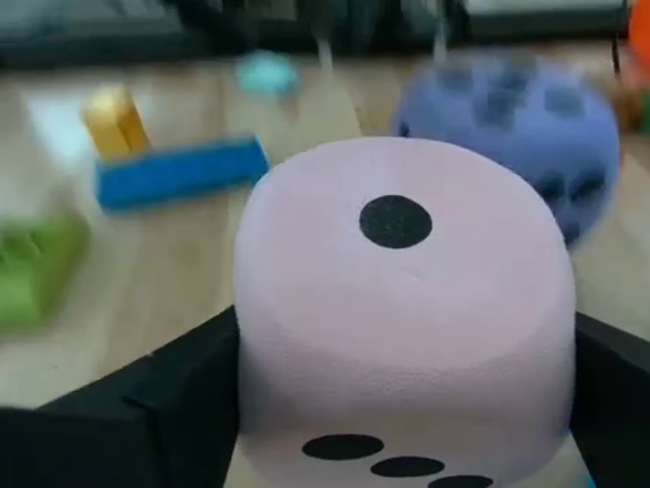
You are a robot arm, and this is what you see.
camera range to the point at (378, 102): 350 millimeters
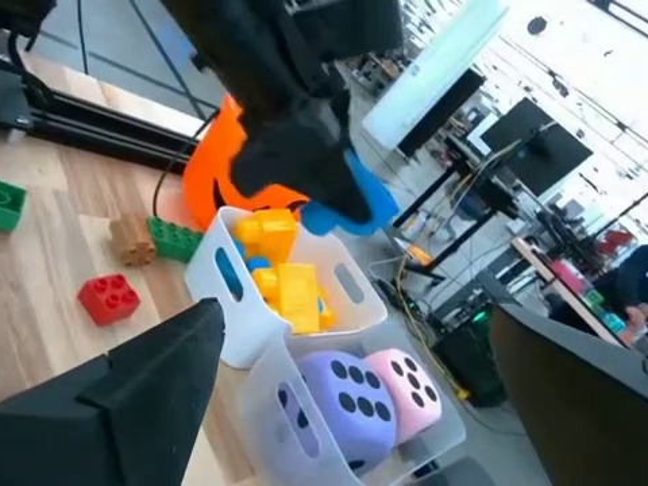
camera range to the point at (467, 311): 3096 millimeters
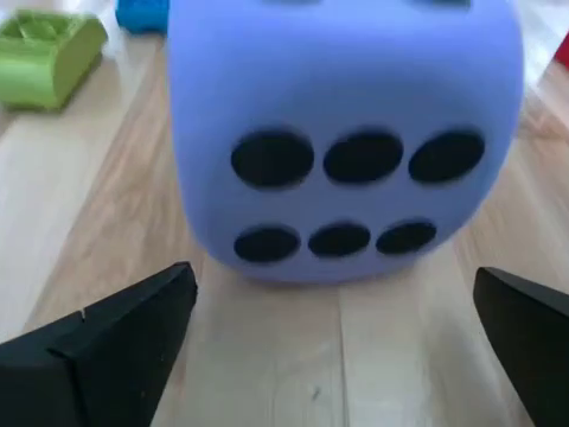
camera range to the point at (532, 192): 157 millimeters
